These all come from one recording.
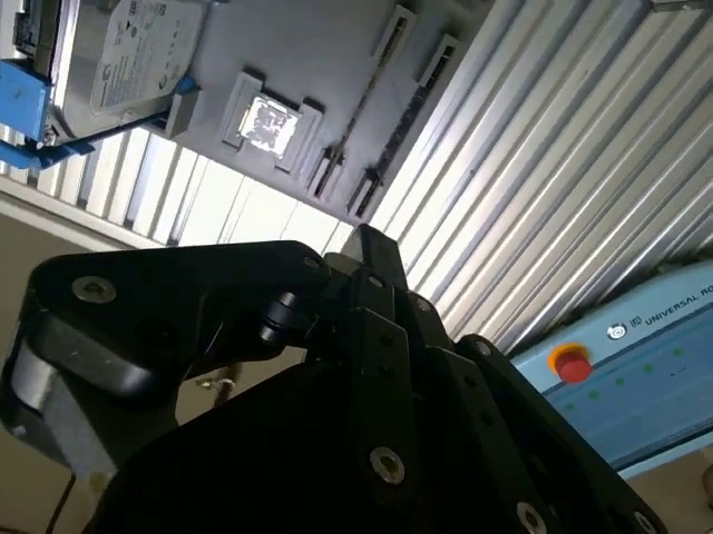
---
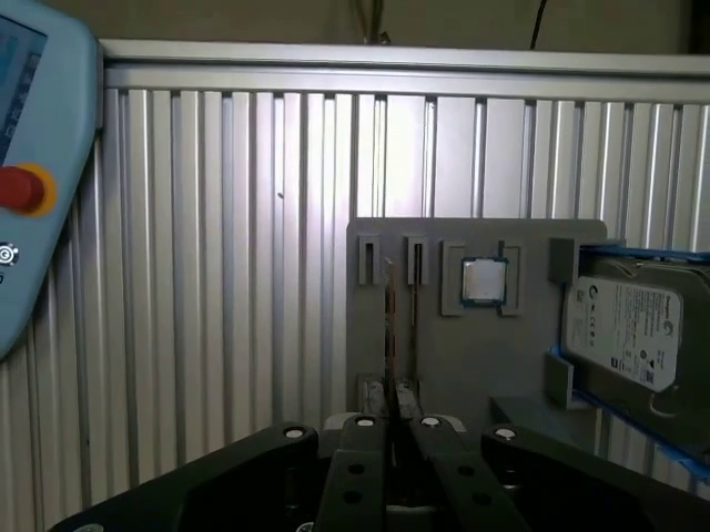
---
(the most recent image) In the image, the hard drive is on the right.
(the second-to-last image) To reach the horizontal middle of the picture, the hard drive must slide right.
